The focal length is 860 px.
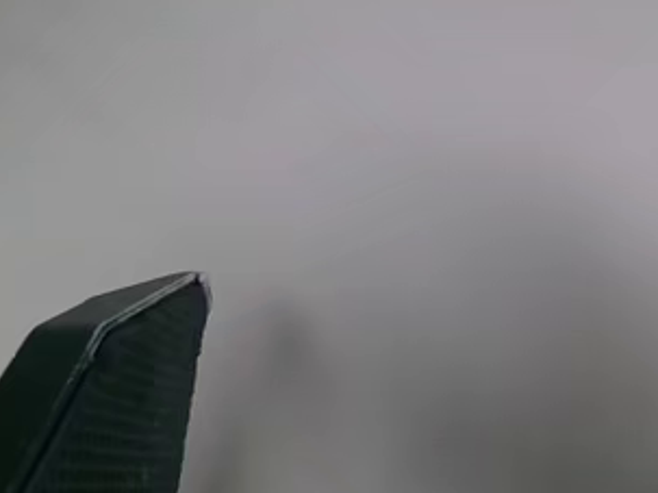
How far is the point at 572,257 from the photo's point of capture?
0.130 metres

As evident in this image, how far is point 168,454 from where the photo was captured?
0.292 feet

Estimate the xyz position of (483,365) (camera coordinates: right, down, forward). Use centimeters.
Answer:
(2.2, 1.7, 12.1)

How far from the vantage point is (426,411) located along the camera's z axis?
0.383ft

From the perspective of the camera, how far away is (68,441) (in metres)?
0.067

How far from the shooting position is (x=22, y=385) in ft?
0.229

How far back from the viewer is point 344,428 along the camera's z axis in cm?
11.5

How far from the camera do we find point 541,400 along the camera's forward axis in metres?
0.117

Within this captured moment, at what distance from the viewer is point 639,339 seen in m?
0.120

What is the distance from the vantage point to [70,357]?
7.2cm
